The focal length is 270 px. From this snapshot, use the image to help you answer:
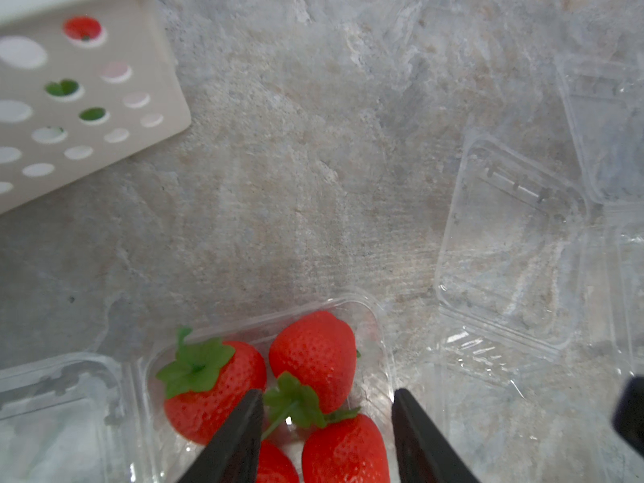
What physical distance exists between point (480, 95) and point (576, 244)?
124 millimetres

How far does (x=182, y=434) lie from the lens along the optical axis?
0.353ft

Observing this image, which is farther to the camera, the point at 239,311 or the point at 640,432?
the point at 239,311

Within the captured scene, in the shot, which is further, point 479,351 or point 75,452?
point 479,351

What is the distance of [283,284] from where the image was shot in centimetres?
14.6

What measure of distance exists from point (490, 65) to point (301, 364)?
0.22m

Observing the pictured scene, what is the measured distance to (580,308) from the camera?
0.19 m

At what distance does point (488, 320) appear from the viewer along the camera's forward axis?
171 mm

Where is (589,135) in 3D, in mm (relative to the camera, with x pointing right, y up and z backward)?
(206, 77, -204)

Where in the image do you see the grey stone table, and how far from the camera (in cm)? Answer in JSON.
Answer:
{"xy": [283, 168], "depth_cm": 15.2}

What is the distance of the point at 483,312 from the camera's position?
0.562 ft

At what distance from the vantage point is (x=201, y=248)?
0.457 feet

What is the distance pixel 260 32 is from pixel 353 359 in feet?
0.56

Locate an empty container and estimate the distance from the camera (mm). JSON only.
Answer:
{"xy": [504, 268], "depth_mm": 178}

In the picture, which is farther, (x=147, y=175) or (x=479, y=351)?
(x=479, y=351)

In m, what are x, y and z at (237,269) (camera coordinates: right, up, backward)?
(-0.044, -0.014, -0.142)

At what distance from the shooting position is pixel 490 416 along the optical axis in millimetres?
166

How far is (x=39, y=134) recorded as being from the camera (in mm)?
92

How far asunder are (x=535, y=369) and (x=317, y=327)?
162 mm
